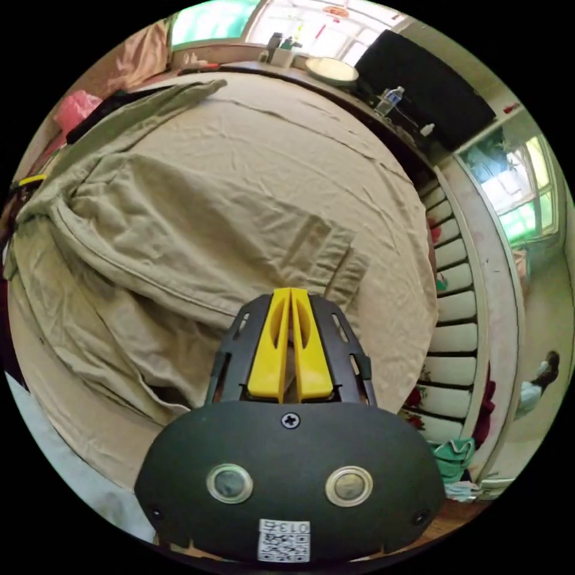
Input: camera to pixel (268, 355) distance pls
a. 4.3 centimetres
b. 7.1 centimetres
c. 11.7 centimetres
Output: b.
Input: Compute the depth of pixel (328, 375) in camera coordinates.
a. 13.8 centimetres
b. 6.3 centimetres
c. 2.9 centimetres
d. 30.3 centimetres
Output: b.
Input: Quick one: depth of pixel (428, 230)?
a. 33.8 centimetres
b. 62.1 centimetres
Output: a.
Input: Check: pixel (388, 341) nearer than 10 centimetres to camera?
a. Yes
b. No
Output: b.
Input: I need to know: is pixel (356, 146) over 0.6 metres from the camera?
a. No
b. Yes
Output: a.
